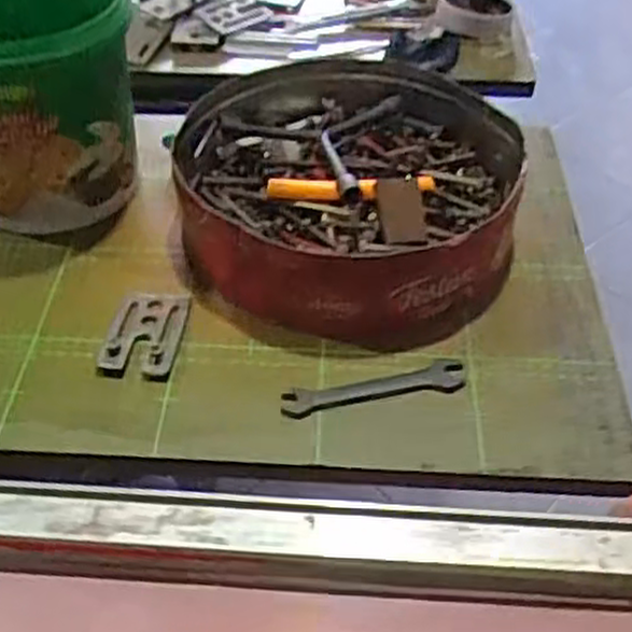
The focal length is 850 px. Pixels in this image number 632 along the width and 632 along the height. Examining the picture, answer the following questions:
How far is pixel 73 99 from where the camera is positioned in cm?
60.7

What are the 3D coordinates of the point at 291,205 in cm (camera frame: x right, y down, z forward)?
(-1.9, -8.5, 65.4)

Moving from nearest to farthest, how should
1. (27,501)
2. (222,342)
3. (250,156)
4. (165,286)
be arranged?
(27,501) < (222,342) < (165,286) < (250,156)

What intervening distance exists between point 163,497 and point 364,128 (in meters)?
0.380

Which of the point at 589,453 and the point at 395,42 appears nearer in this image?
the point at 589,453

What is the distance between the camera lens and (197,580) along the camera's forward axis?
1.485 feet

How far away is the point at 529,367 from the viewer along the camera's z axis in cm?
57.7

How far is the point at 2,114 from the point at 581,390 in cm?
44.1

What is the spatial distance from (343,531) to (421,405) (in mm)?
128

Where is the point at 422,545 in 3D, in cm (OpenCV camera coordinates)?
(5.7, 12.2, 44.9)

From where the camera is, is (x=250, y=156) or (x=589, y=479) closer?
(x=589, y=479)

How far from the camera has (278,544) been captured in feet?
1.460

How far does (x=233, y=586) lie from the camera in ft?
1.480

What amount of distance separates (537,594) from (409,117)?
42.5 centimetres

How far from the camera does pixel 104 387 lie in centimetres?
56.0

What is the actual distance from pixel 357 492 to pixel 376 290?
5.39 inches

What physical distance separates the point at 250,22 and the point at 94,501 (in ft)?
2.054

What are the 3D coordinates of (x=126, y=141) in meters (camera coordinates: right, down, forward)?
(-0.155, -0.143, 0.693)

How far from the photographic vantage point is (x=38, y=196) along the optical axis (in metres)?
0.640

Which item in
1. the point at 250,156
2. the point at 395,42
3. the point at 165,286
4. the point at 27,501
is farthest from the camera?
the point at 395,42

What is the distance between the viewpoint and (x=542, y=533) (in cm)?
45.4

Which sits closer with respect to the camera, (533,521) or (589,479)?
(533,521)

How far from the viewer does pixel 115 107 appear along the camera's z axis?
0.655 metres
